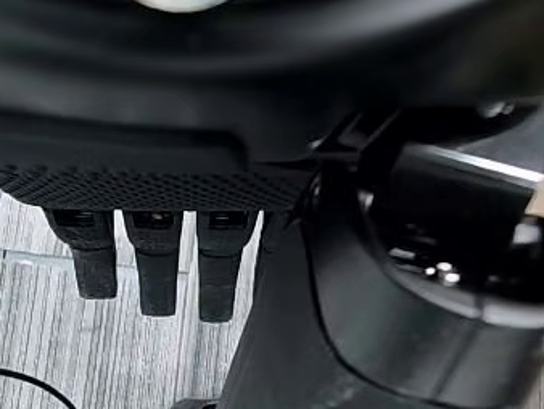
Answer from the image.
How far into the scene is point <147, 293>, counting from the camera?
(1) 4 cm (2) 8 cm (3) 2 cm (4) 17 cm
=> 4
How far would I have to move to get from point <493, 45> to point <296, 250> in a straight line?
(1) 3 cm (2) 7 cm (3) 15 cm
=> 1
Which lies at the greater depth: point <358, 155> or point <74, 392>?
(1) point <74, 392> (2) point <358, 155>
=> 1
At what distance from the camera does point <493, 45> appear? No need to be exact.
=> 6 cm.
